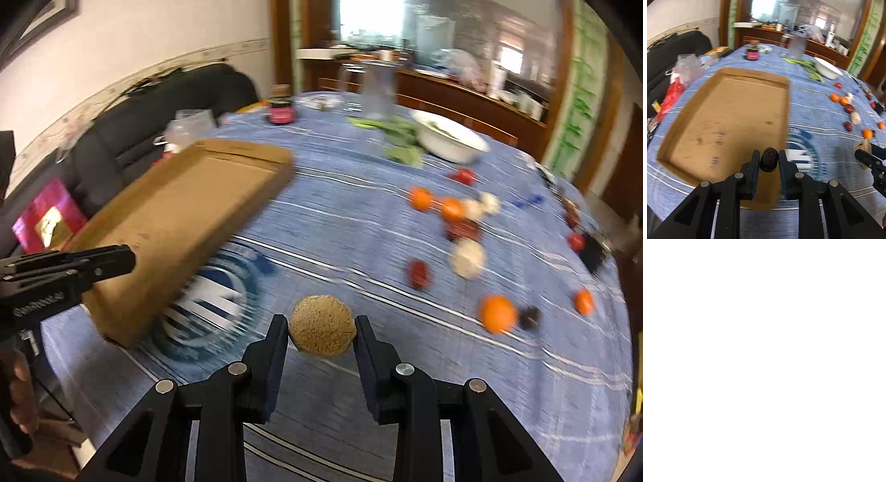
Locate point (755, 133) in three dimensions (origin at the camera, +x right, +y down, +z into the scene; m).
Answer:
(-0.020, 0.027, 0.213)

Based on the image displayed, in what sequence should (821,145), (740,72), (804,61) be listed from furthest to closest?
(804,61) → (740,72) → (821,145)

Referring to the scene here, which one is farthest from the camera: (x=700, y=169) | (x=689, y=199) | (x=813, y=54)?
(x=813, y=54)

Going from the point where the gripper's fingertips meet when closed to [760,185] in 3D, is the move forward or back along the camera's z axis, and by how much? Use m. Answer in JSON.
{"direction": "forward", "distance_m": 0.025}

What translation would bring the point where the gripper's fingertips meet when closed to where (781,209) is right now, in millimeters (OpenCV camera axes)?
(20, 99, 3)

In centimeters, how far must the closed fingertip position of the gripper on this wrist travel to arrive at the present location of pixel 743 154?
7.1

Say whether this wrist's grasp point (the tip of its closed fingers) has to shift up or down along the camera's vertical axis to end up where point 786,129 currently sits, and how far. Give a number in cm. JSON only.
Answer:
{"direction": "up", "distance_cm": 2.2}

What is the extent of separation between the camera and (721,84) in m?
0.301

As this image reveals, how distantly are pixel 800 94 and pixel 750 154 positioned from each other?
22.8cm

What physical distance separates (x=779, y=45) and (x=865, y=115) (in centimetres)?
95.3

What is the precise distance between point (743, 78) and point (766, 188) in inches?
11.47

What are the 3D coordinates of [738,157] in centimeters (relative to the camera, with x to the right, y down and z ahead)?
(-4.6, 6.4, 17.8)

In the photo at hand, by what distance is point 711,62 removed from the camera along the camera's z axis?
80.8 centimetres

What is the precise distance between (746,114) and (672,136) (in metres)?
0.163

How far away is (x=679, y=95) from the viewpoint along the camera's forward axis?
0.511 metres

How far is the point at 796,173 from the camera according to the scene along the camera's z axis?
0.254ft

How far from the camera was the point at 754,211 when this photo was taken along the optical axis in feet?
0.419

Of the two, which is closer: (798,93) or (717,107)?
(717,107)

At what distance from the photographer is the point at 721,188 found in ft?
0.219

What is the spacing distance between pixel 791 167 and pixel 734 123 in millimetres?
162

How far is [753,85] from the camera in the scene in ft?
1.022

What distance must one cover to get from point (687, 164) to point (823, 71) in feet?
1.814

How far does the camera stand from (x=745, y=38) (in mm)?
1007

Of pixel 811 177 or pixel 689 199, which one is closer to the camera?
pixel 689 199

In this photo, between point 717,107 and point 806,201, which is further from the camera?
point 717,107

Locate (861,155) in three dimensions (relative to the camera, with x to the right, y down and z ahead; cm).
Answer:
(14.9, 5.5, 12.4)

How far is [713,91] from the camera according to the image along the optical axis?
279 millimetres
